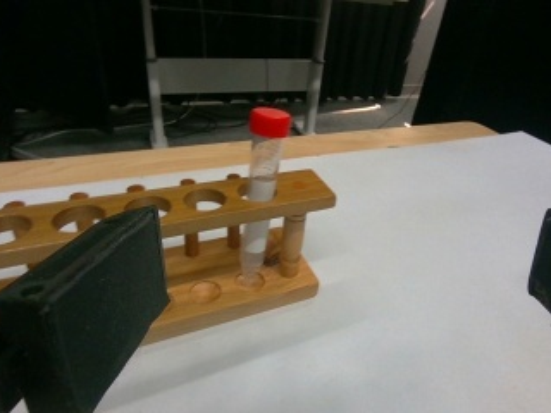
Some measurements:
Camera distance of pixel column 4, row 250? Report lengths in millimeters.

Looking through the camera, pixel column 4, row 250 is about 167 millimeters away.

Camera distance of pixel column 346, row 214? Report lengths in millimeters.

Looking through the camera, pixel column 346, row 214 is about 357 millimeters away.

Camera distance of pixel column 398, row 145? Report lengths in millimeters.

Looking through the camera, pixel column 398, row 145 is about 554 millimeters away.

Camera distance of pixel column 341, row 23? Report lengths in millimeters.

Looking through the camera, pixel column 341, row 23 is about 2168 millimeters away.

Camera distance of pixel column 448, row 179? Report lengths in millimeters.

Looking through the camera, pixel column 448, row 179 is about 432 millimeters away.

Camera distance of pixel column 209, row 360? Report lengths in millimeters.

Looking through the camera, pixel column 209, row 360 is about 223 millimeters away.

